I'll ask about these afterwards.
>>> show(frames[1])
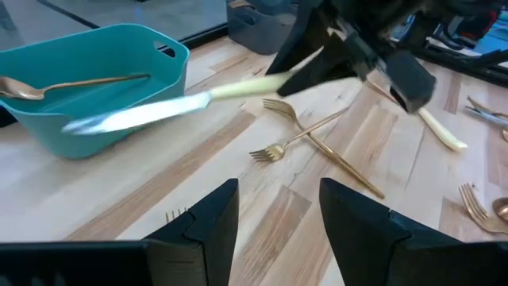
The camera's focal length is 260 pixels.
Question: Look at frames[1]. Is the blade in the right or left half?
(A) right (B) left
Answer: B

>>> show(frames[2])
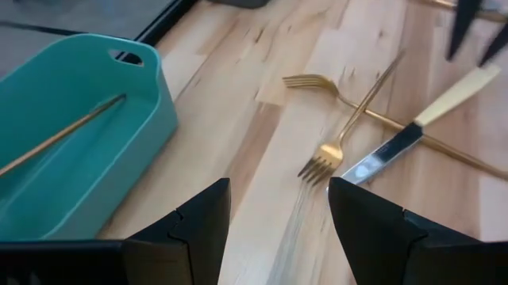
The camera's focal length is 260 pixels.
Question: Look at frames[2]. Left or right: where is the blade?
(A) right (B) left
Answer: A

